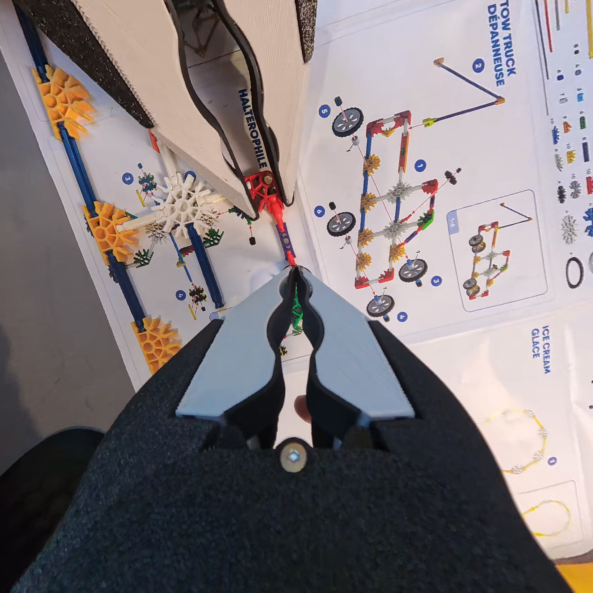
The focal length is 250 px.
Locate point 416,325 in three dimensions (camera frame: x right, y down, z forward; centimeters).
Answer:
(7.9, 1.9, 16.4)

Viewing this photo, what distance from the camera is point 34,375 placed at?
6.79 inches

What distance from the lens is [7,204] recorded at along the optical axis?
0.155 metres

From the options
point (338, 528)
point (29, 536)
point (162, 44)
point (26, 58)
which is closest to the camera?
point (338, 528)

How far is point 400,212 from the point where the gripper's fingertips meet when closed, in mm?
74

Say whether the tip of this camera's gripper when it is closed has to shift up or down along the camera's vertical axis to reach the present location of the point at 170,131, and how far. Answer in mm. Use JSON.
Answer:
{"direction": "up", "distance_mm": 52}

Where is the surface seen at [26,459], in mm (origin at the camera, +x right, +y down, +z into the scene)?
(-182, 110, 168)

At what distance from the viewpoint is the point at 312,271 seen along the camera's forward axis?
16.0cm

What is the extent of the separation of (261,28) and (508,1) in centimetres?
15.1

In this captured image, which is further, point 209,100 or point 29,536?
point 29,536

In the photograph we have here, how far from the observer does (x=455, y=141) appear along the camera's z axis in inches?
5.78

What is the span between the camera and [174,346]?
0.548 feet

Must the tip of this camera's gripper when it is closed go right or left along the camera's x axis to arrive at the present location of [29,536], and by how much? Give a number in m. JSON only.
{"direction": "left", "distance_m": 0.180}

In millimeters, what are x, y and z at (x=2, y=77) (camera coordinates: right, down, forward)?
(-171, -127, 145)

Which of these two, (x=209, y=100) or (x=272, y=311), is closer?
(x=272, y=311)

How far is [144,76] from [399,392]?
134 millimetres

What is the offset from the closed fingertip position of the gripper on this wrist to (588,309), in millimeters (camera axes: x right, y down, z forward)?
(187, 22, 7)

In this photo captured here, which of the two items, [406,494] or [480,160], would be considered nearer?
[406,494]

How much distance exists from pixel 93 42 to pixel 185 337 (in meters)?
0.141

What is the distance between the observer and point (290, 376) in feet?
0.561

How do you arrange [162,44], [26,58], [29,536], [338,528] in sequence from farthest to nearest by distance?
[29,536] → [26,58] → [162,44] → [338,528]

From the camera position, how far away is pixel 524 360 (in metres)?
0.165

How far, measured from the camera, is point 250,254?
0.159 m

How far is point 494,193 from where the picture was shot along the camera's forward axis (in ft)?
0.495

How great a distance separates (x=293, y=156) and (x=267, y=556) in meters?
0.140

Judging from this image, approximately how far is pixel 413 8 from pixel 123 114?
0.572ft

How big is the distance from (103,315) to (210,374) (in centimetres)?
13.9
